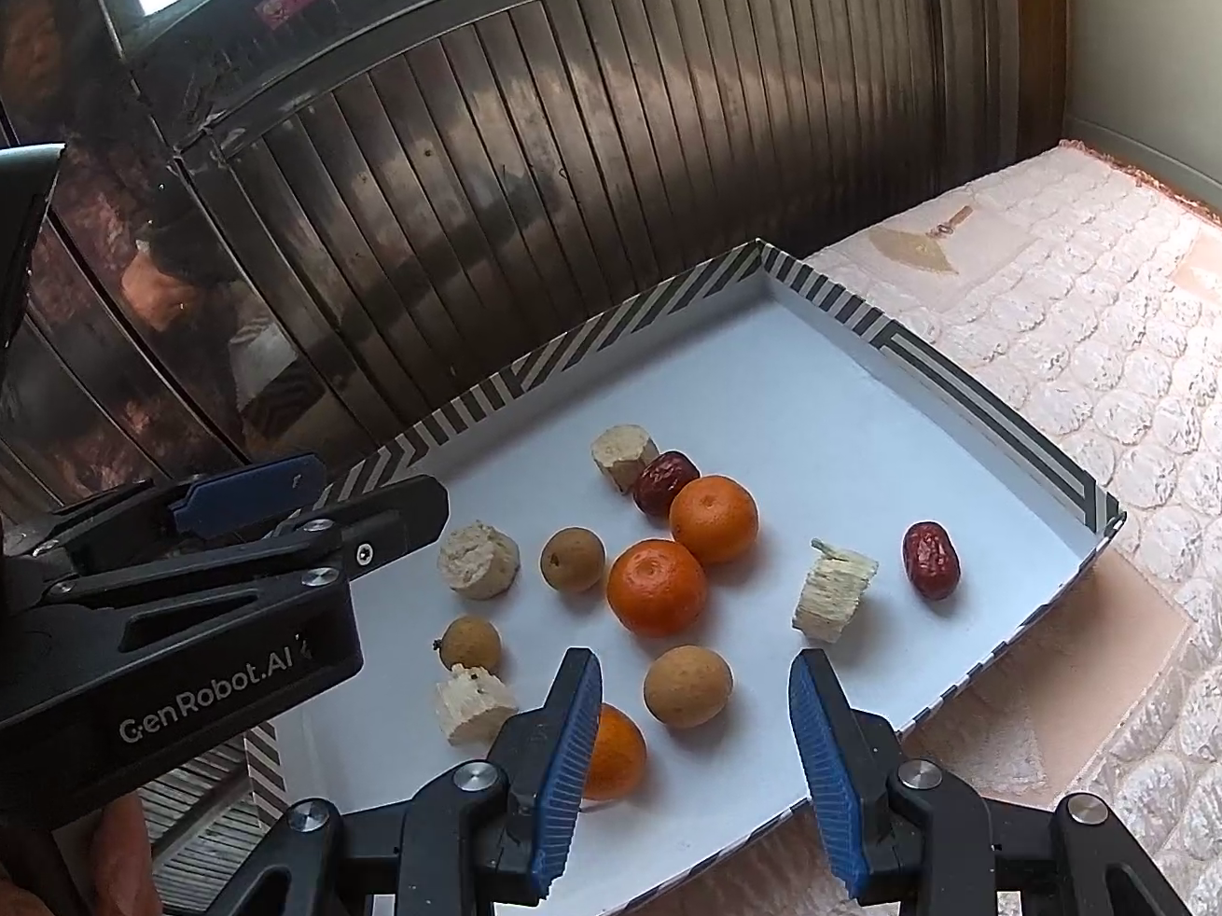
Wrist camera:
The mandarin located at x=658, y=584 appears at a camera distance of 19.0 centimeters.
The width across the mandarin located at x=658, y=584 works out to 3.3 centimeters.
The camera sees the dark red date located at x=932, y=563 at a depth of 18.3 centimeters.
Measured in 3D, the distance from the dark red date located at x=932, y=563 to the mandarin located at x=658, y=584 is 9.4 centimeters.
